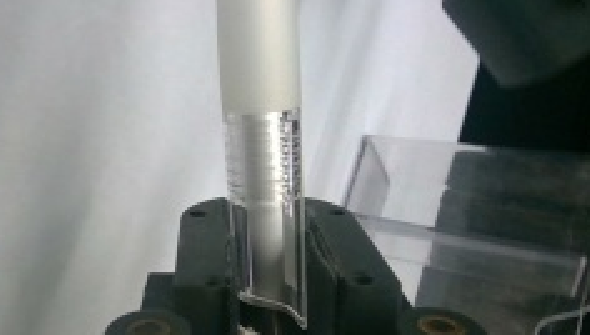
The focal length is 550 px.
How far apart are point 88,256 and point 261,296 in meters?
0.052

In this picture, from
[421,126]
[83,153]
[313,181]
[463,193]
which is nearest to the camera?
[83,153]

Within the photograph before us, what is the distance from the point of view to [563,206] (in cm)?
22.4

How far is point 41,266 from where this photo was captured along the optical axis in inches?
4.15

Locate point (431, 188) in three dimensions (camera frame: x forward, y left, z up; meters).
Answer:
(0.247, -0.058, -0.010)

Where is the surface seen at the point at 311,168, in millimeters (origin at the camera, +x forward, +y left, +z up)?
(215, -6, -1)

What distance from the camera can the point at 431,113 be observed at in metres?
0.368

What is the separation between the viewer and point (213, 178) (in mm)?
157

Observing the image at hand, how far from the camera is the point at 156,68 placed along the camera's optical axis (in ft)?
0.426

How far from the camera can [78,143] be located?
111mm

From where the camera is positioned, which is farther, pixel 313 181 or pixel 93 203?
pixel 313 181

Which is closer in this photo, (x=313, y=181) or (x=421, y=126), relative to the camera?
(x=313, y=181)

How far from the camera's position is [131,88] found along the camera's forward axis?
0.404 ft

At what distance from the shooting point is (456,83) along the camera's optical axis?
1.365ft

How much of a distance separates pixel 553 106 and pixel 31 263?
4.771 feet

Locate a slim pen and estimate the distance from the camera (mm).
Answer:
[256,53], 85 mm

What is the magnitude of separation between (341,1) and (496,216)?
0.105 m

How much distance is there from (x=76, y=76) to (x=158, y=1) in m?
0.031
